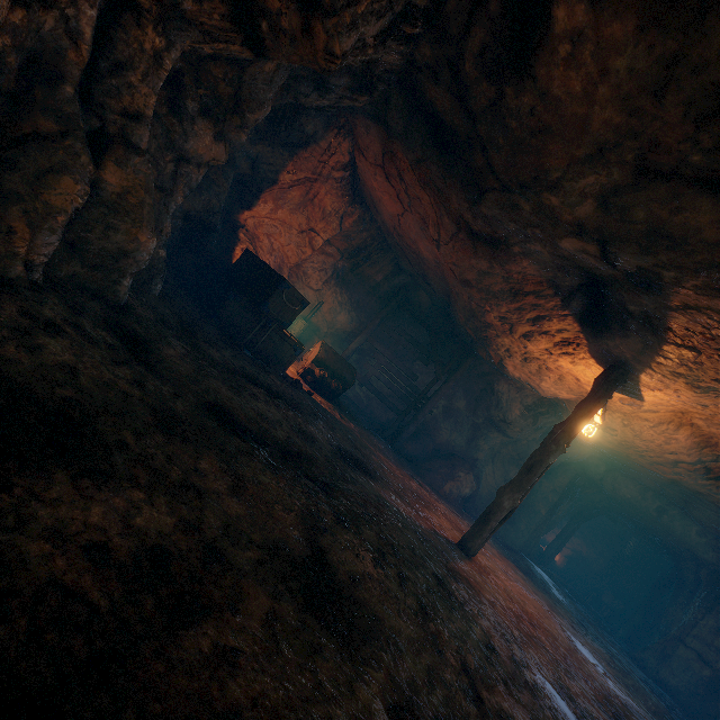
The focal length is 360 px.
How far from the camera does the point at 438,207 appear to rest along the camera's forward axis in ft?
23.3

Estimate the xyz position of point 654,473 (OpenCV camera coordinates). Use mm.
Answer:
(8363, 3214, 10234)

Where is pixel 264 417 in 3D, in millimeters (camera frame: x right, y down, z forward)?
(-1204, 734, 4559)

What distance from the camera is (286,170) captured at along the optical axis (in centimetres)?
924

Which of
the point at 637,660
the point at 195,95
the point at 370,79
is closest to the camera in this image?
the point at 195,95

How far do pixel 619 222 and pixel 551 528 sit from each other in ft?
58.5

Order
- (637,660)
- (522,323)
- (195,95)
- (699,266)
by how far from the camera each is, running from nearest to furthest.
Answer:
(699,266) → (195,95) → (522,323) → (637,660)

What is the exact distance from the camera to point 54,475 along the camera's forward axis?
167cm

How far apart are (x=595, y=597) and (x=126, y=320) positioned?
25639 millimetres

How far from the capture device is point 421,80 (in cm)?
488

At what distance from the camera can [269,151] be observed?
8617 millimetres

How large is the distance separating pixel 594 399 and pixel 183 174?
324 inches

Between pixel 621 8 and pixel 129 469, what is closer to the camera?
pixel 129 469

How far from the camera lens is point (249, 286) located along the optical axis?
8.38 meters

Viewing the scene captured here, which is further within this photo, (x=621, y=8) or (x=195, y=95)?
(x=195, y=95)

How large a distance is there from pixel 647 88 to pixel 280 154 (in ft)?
25.3

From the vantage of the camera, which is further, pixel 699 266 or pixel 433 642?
pixel 699 266

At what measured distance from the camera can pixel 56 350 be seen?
7.99 ft

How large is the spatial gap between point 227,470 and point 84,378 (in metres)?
1.19

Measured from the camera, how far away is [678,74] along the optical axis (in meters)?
2.76

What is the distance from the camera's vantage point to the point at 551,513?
1558cm

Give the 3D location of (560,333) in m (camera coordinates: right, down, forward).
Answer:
(4.40, -0.58, 7.88)

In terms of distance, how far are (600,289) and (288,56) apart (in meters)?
5.68
